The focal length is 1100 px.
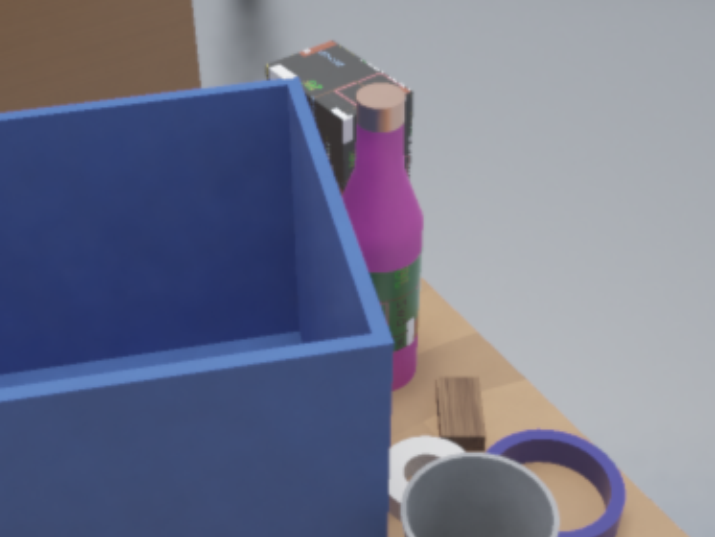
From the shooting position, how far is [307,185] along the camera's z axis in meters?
0.689

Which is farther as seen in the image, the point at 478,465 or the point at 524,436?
the point at 524,436

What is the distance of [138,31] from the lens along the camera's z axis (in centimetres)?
116.6

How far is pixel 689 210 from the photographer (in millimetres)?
2437

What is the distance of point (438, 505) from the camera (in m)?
0.643

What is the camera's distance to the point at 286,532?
1.974 feet

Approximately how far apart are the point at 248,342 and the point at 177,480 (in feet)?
0.960

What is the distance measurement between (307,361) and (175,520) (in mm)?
127

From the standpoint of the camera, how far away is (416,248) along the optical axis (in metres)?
0.739

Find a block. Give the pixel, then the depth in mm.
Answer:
(461,413), 770 mm

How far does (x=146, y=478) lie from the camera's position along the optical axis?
0.551 m

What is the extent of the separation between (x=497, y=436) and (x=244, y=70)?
228.0cm

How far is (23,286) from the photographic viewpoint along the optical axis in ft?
2.526

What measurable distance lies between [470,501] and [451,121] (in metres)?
2.134

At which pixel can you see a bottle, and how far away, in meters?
(388, 219), 0.714 meters

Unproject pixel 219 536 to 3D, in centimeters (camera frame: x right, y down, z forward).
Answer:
(-7.5, 14.5, 59.2)

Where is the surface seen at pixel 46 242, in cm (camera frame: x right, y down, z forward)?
(-21.5, -1.8, 75.1)

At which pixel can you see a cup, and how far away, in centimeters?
(480, 536), 66.2 centimeters
